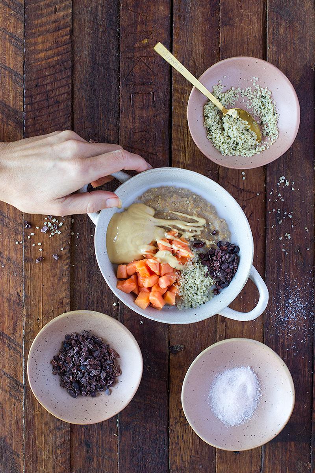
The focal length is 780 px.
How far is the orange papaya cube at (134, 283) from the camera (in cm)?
78.9
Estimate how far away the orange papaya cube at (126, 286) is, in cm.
78.5
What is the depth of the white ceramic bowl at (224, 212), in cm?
78.6
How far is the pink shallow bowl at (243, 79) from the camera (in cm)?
80.1
